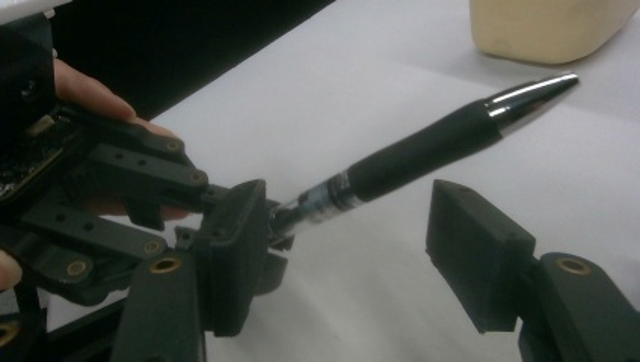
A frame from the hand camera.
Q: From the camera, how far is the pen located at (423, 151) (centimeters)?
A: 8.0 centimeters
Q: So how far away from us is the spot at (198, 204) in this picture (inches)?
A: 5.6 inches
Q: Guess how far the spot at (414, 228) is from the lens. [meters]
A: 0.173 meters
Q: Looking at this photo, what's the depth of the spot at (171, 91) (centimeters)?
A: 42.9 centimeters
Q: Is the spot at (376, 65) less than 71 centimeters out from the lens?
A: yes
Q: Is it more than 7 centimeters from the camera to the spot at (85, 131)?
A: yes
